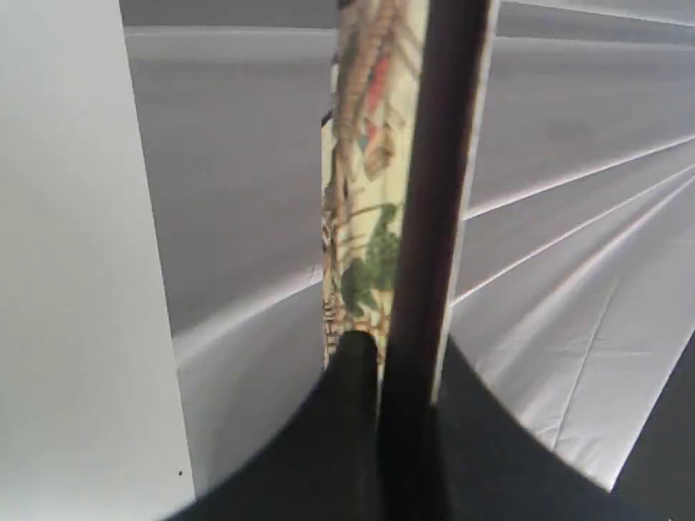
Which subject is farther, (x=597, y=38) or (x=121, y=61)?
(x=597, y=38)

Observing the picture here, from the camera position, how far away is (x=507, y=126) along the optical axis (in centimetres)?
121.7

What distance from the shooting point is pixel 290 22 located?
1.119m

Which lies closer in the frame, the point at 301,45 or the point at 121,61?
the point at 121,61

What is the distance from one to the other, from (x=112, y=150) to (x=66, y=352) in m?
0.131

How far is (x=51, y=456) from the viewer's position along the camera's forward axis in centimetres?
38.3

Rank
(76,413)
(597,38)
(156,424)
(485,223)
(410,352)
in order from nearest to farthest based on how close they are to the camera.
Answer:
(410,352), (76,413), (156,424), (597,38), (485,223)

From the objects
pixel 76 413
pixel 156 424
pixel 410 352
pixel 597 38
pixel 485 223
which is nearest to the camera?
pixel 410 352

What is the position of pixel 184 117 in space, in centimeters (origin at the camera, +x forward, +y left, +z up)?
(121.2, 29.9, 26.4)

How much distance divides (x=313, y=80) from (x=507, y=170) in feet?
1.363

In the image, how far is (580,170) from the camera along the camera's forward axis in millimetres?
1273

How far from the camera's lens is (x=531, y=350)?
1536 mm

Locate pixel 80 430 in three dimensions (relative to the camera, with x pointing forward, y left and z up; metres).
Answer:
(0.418, 0.162, -0.103)

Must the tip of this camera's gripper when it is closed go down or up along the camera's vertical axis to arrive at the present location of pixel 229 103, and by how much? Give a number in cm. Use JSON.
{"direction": "up", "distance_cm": 31.2}

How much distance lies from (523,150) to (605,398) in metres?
0.758

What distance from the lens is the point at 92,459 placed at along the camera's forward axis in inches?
17.24

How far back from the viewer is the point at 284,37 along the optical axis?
1136 mm

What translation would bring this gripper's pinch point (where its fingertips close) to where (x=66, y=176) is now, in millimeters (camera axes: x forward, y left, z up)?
(255, 167, 70)

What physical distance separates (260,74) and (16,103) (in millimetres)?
891

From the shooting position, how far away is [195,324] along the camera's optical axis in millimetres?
1422

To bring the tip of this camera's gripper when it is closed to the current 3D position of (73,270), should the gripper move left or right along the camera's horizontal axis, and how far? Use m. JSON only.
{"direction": "left", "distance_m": 0.168}

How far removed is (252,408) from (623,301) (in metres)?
0.889

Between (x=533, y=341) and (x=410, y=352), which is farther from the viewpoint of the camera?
(x=533, y=341)

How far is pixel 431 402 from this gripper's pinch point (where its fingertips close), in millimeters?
31

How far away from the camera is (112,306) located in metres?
0.451

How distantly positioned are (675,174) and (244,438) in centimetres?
112.5

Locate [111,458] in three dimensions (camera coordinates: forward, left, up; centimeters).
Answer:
(46.7, 16.1, -13.5)
